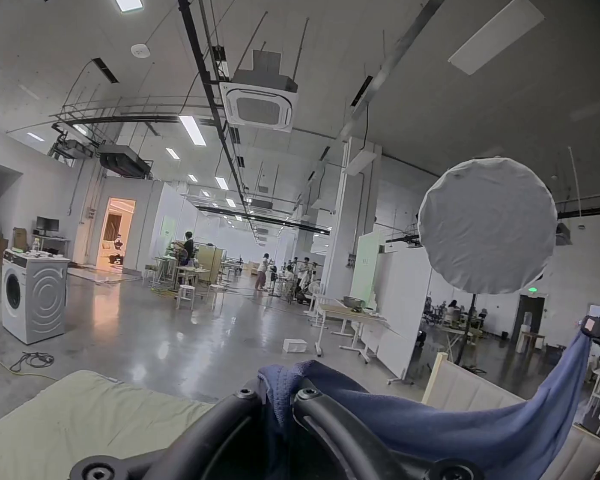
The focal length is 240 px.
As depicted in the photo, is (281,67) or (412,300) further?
(281,67)

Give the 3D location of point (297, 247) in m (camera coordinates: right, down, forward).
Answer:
(-0.096, 0.241, 7.971)

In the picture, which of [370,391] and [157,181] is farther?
[157,181]

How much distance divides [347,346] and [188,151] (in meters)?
7.284

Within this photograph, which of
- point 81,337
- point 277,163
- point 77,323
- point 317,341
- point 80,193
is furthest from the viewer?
point 277,163

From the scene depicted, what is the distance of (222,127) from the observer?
4.498m

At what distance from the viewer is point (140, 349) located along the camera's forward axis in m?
2.127

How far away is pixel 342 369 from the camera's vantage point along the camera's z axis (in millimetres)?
2896

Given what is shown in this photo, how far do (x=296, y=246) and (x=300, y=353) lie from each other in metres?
4.929

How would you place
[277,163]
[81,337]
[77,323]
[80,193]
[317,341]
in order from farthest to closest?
[277,163] → [80,193] → [317,341] → [77,323] → [81,337]

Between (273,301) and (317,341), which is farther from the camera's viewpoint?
(273,301)

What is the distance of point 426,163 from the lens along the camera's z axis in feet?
22.412

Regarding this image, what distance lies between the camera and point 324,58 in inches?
158.94

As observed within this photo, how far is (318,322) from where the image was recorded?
18.167 ft

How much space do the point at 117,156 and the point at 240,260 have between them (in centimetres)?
480.8

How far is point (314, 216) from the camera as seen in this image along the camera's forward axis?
838.5cm

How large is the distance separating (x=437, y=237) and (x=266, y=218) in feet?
22.763

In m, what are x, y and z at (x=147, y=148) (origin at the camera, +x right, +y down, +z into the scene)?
(-4.595, -2.987, 6.258)

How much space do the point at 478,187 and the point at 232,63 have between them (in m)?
5.398

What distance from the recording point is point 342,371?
9.314ft

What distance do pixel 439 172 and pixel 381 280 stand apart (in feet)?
17.249

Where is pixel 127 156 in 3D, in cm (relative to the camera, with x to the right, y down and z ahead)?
(-450.8, -241.9, 525.1)

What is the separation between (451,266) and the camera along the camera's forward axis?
1280mm
